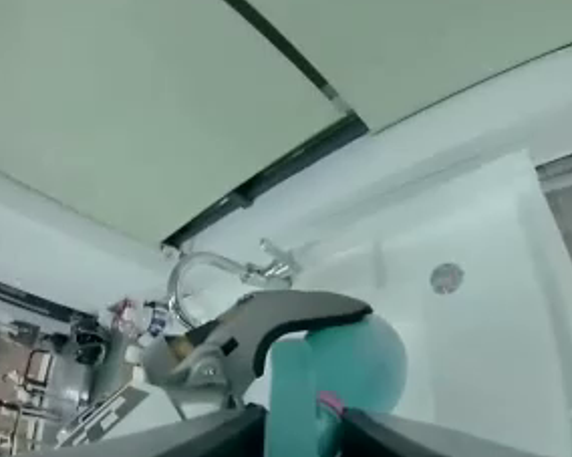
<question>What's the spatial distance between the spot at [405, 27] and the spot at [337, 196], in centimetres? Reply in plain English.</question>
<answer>The distance separating the spot at [405, 27] and the spot at [337, 196] is roughly 76 centimeters.</answer>
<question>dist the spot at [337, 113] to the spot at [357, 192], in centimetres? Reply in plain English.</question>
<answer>In the real scene, the spot at [337, 113] and the spot at [357, 192] are separated by 36 centimeters, point to point.</answer>
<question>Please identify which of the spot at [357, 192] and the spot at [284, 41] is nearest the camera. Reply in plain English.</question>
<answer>Checking the spot at [357, 192] against the spot at [284, 41], the one with less depth is the spot at [284, 41].</answer>
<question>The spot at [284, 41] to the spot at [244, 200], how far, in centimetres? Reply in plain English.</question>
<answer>Measured point to point, the spot at [284, 41] and the spot at [244, 200] are 100 centimeters apart.</answer>
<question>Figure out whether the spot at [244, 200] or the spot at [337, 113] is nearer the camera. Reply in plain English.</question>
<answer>Looking at the spot at [337, 113] and the spot at [244, 200], what sits nearer the lens is the spot at [337, 113].</answer>
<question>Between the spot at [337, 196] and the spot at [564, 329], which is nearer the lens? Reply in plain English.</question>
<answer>Between the spot at [564, 329] and the spot at [337, 196], the one that comes first in depth is the spot at [564, 329].</answer>
